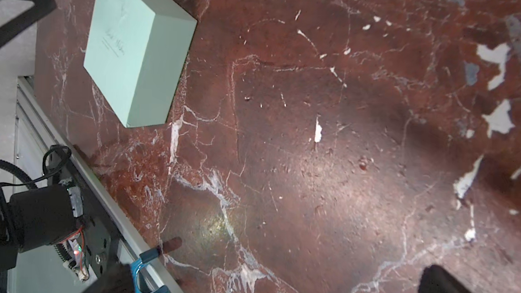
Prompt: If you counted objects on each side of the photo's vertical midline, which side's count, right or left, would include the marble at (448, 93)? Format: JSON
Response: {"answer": "right"}

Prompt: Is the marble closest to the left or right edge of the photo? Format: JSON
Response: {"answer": "right"}

